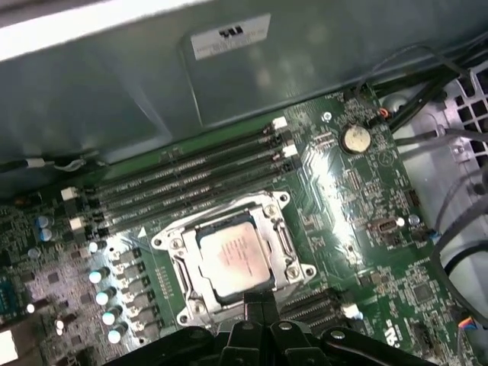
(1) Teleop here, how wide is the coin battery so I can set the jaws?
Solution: Approx. 0.9 inches.
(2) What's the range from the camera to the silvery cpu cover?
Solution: Approx. 8.3 inches.
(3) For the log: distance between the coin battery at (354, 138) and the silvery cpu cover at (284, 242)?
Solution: Approx. 3.6 inches.
